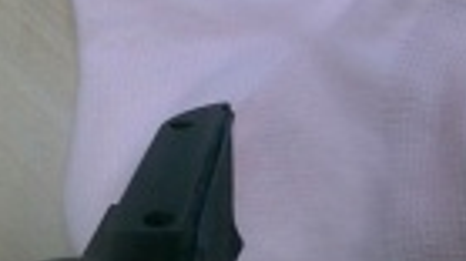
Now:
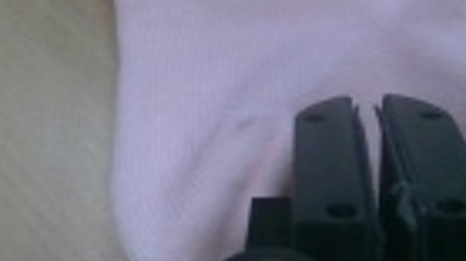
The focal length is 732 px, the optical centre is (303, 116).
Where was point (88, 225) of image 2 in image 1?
out of view
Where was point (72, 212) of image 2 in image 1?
out of view
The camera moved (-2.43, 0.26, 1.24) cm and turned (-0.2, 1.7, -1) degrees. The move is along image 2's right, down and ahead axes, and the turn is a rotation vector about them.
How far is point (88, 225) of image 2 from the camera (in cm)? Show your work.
Match in image 1: out of view, so can't triangulate
Estimated depth ≈ 11.5 cm
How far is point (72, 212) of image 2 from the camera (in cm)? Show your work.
Match in image 1: out of view, so can't triangulate
Estimated depth ≈ 11.7 cm
